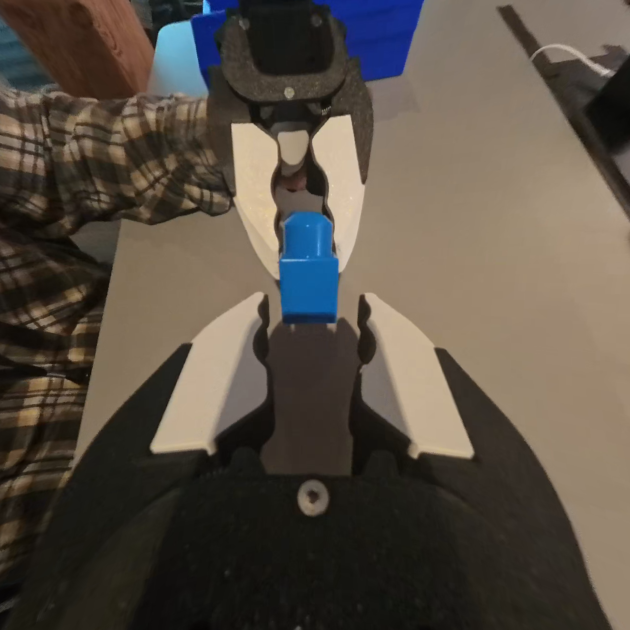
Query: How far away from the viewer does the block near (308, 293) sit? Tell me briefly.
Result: Roughly 144 millimeters from the viewpoint.
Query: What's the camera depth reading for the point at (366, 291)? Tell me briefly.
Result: About 279 millimeters from the camera.
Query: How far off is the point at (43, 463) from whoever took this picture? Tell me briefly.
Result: Roughly 281 millimeters from the viewpoint.
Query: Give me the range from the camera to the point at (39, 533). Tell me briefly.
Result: It's 271 millimeters away.
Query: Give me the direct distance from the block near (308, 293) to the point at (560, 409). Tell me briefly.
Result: Looks like 246 millimeters.
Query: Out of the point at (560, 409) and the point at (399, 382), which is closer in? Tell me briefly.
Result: The point at (399, 382) is closer to the camera.
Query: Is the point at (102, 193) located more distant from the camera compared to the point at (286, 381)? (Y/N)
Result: Y.
